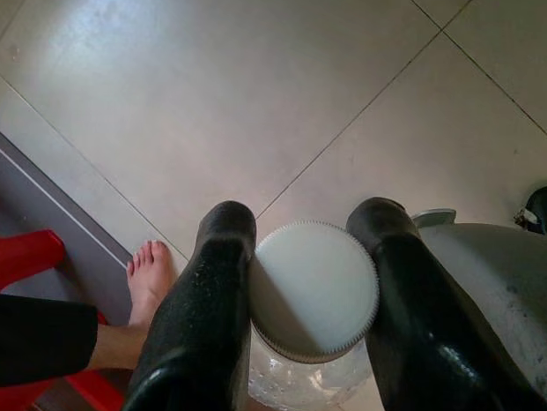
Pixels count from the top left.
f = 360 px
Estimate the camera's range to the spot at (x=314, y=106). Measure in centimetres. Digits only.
59.3
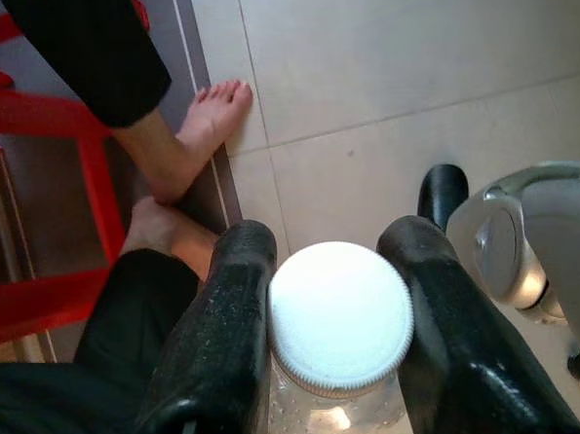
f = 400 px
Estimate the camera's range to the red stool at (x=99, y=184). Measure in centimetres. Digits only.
62.1
